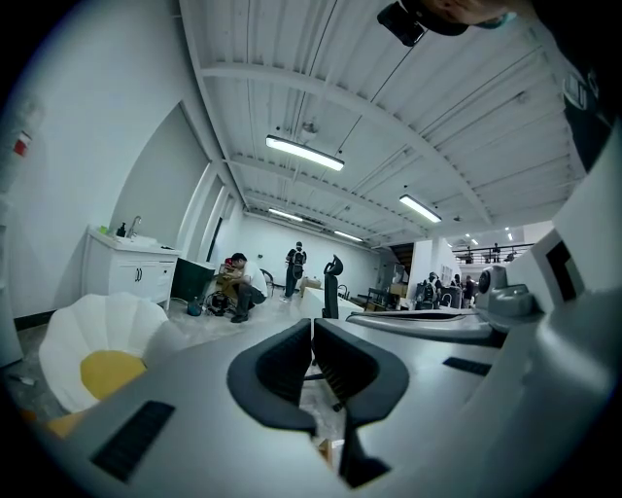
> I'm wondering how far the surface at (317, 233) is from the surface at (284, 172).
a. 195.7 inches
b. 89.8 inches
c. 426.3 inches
b.
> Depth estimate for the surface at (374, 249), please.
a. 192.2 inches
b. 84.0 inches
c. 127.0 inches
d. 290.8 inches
a.
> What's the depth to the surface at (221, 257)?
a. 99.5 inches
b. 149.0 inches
b.
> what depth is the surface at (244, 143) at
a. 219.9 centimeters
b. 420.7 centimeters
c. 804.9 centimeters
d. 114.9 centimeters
a.
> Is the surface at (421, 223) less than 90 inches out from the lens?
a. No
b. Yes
a.
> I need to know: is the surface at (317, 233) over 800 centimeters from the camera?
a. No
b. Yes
a.
